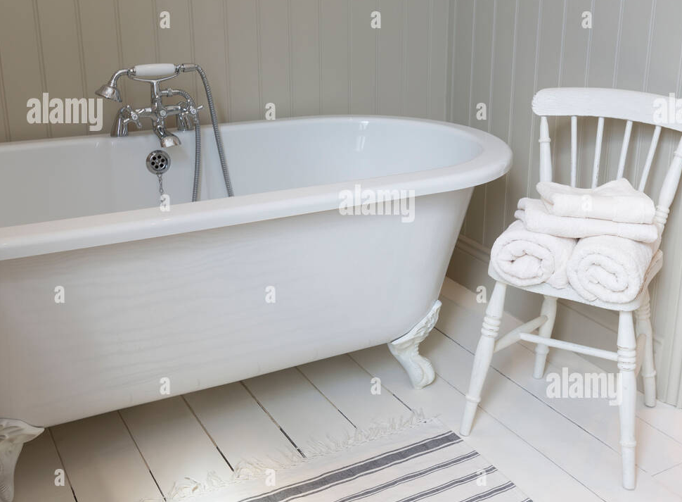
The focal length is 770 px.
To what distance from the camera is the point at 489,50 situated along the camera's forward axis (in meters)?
2.63

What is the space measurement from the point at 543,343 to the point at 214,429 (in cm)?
88

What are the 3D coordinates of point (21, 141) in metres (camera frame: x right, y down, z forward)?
(-0.90, -0.31, 2.23)

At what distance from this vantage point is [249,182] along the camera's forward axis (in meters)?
2.49

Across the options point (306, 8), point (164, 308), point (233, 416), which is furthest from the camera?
point (306, 8)

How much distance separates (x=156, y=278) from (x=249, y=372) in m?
0.39

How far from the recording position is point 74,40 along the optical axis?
7.49 ft

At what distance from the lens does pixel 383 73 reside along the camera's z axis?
279 cm

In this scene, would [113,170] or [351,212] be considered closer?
[351,212]

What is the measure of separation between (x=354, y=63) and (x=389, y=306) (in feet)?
3.51

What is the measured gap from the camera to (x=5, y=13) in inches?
86.1

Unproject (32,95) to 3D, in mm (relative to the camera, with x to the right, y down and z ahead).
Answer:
(-895, -453, 2286)

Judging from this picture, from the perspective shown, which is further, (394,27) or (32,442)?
(394,27)

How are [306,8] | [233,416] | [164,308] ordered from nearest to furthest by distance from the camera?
1. [164,308]
2. [233,416]
3. [306,8]

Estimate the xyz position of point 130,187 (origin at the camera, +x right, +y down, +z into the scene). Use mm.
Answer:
(-620, -187, 2310)

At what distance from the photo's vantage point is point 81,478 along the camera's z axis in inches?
73.5

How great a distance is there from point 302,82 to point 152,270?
121 centimetres

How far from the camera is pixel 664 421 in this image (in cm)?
203

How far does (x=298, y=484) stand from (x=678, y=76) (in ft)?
4.53

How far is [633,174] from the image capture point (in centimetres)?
212

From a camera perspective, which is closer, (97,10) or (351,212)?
(351,212)

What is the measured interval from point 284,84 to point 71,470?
1389 millimetres

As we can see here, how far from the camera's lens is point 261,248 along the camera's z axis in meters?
1.75
